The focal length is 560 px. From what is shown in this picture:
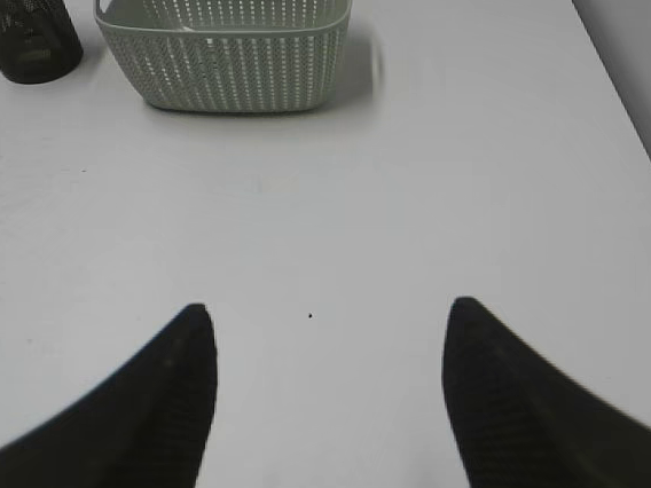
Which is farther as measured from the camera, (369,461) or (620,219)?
(620,219)

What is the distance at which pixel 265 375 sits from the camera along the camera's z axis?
13.95 inches

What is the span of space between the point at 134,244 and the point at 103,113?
0.156 meters

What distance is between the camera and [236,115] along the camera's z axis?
49.9 cm

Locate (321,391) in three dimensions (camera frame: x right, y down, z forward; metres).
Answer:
(-0.002, 0.090, 0.347)

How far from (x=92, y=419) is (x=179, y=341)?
0.023 metres

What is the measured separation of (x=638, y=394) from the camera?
0.341m

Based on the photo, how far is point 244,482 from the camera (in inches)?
12.53

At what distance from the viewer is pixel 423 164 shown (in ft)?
1.500

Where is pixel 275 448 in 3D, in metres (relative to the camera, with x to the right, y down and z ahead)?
(-0.028, 0.117, 0.328)

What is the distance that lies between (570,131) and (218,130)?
0.302 meters

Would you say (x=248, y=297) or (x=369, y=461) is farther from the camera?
(x=248, y=297)

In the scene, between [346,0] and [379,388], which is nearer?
[379,388]

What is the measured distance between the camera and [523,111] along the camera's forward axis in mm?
492

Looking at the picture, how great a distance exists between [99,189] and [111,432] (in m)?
0.410

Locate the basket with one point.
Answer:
(227, 31)

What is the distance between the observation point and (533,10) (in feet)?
1.916

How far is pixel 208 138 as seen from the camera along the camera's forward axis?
482 mm
